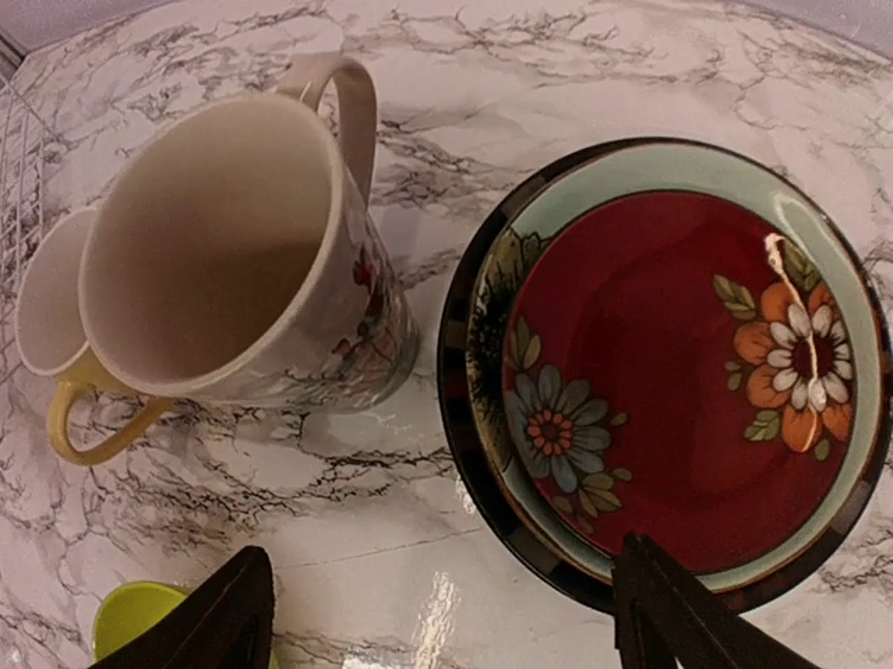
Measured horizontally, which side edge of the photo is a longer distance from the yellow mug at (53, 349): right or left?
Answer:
Right
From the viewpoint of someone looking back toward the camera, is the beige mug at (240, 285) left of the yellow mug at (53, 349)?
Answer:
Yes
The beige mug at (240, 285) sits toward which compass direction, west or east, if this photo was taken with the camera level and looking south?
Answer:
East
